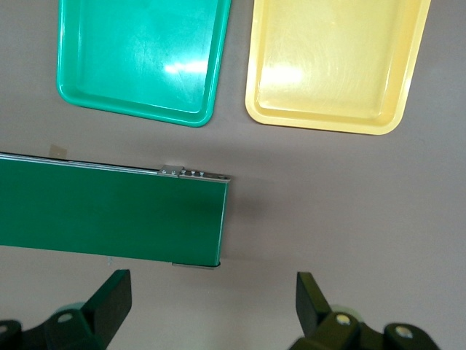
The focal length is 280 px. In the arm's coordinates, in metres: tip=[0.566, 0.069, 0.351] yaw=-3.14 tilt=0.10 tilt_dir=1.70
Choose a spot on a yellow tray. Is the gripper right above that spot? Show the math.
Yellow tray: at (335, 65)
Where the gripper would land: (224, 167)
Offset right in the image ≈ 0.187 m
Offset up in the image ≈ 0.172 m
Image right, in the arm's axes = (cos(yaw), sin(yaw)) = (cos(-3.14), sin(-3.14)) = (-1.000, -0.002)
Image up, in the arm's axes = (-sin(yaw), cos(yaw)) = (0.002, -1.000)
Move = offset right * image right + offset up * image up = 0.187 * (-1.000, -0.002) + 0.172 * (0.002, -1.000) = (-0.187, -0.172) m
Target = tip + move = (0.566, 0.069) + (-0.187, -0.172) = (0.379, -0.103) m
Length of the move = sqrt((-0.187)^2 + (-0.172)^2) = 0.254 m
Lined up (within 0.02 m)? 0.254 >= 0.02, so no
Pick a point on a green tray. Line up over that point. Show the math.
Green tray: at (142, 61)
Where the gripper would land: (224, 167)
Offset right in the image ≈ -0.133 m
Offset up in the image ≈ 0.180 m
Image right, in the arm's axes = (cos(yaw), sin(yaw)) = (cos(-3.14), sin(-3.14)) = (-1.000, -0.002)
Image up, in the arm's axes = (-sin(yaw), cos(yaw)) = (0.002, -1.000)
Move = offset right * image right + offset up * image up = -0.133 * (-1.000, -0.002) + 0.180 * (0.002, -1.000) = (0.133, -0.180) m
Target = tip + move = (0.566, 0.069) + (0.133, -0.180) = (0.699, -0.111) m
Length of the move = sqrt(0.133^2 + (-0.180)^2) = 0.224 m
Already lined up (within 0.02 m)? 0.224 >= 0.02, so no
